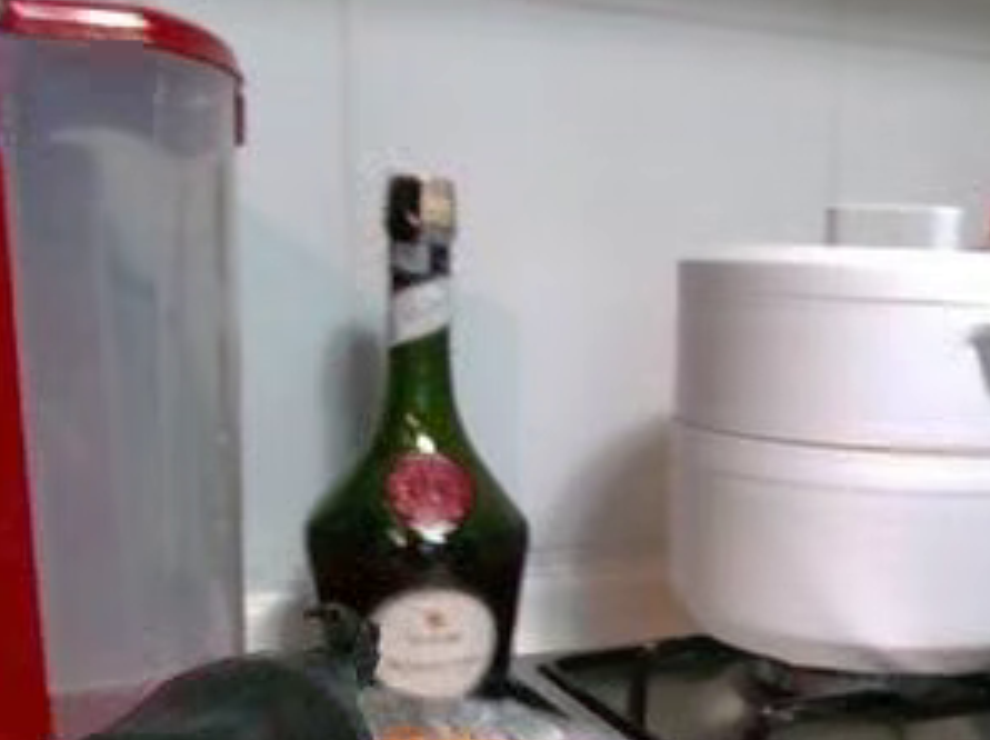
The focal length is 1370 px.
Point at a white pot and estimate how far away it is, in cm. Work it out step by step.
Position in the image: (805, 341)
Endpoints: (891, 444), (898, 251)
Apparent span = √((898 - 891)² + (444 - 251)²) = 193 px
True span ≈ 7.4 cm
Depth = focal length · true span / apparent span = 1370 · 7.4 / 193 = 52.5 cm
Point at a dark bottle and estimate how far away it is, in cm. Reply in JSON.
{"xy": [415, 541], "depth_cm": 57.6}
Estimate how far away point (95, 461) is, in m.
0.421
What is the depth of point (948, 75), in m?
0.815
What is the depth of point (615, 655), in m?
0.665
